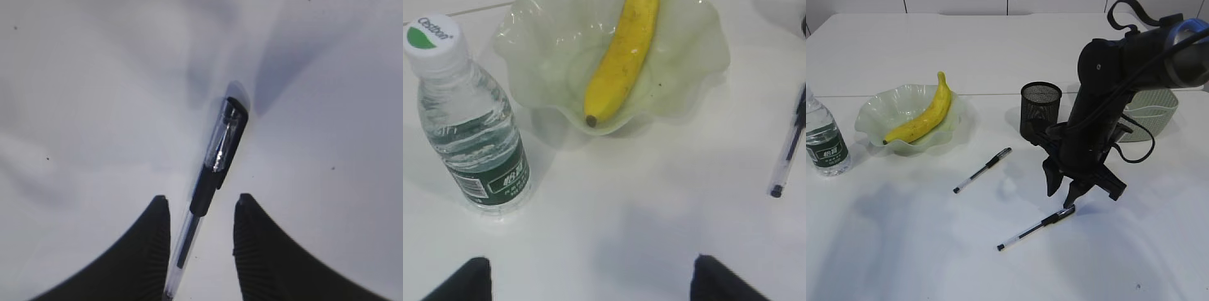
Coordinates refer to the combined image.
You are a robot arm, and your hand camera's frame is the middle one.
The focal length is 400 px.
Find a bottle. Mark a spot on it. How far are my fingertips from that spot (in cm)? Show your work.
Where the fingertips would meet: at (591, 284), depth ≈ 12.0 cm
Bottle: at (472, 136), depth ≈ 25.3 cm
Forward = object depth - fingertip depth = 25.3 - 12.0 = 13.3 cm
Right of the fingertips ≈ -7.2 cm
Down from the fingertips ≈ -5.9 cm
Straight-line distance = √(forward² + right² + down²) = √(13.3² + (-7.2)² + (-5.9)²) = 16.2 cm
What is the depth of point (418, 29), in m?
0.209
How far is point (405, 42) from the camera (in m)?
0.205
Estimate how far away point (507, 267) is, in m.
0.327
